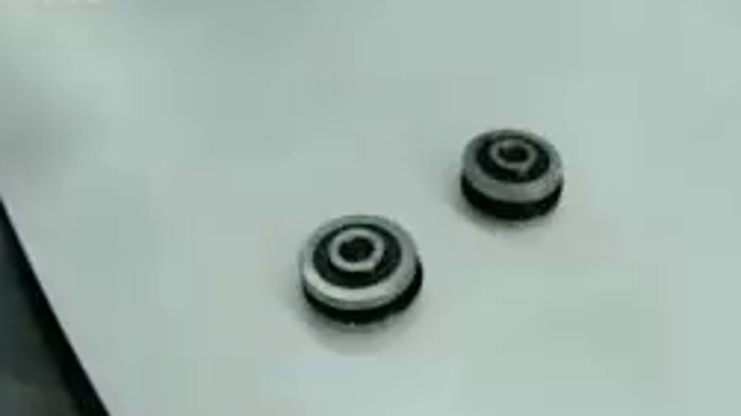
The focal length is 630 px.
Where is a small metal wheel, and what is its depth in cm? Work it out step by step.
Location: (361, 272)
Edge pixels: (303, 278), (417, 262)
Size in pixels = √((417 − 303)² + (278 − 262)²) = 115 px
True size ≈ 3.9 cm
Distance = focal length × true size ÷ size in pixels = 630 × 3.9 ÷ 115 = 21.4 cm
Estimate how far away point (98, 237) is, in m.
0.266
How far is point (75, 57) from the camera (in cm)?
39.9
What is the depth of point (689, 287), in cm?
20.5
